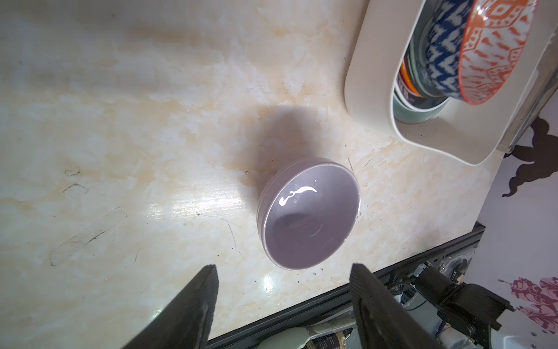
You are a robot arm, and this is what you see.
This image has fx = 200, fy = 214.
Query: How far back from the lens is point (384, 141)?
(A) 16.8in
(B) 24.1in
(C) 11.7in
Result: C
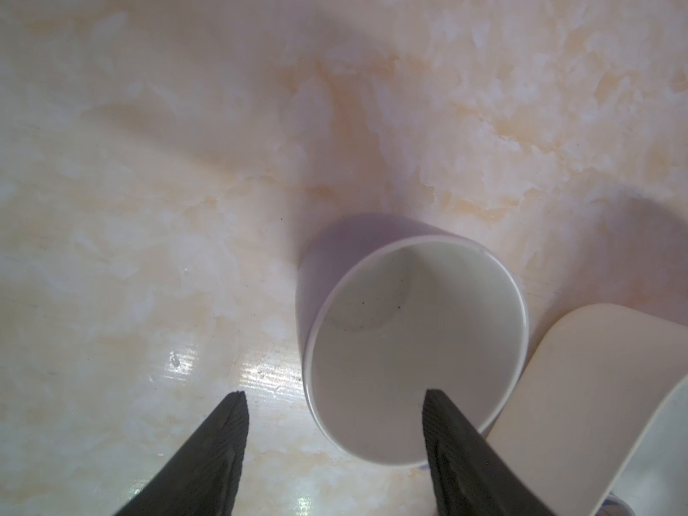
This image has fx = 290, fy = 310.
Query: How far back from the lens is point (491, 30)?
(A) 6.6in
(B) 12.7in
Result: A
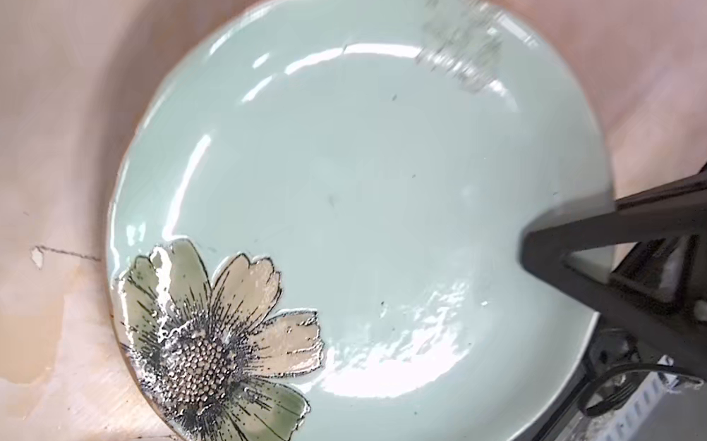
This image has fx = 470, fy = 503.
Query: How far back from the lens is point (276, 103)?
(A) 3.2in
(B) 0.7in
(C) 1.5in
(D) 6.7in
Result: D
